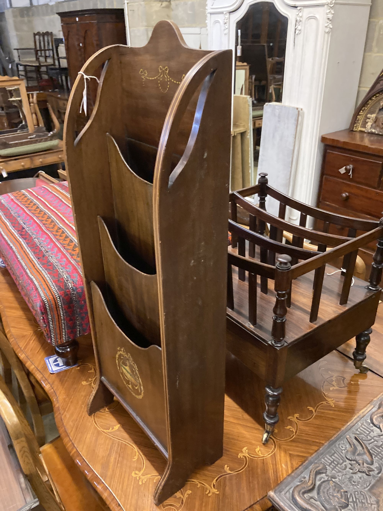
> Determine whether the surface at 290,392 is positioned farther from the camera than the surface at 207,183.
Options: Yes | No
Yes
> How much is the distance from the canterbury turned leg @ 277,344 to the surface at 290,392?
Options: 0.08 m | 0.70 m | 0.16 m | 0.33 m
0.33 m
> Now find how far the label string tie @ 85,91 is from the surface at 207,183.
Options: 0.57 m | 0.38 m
0.38 m
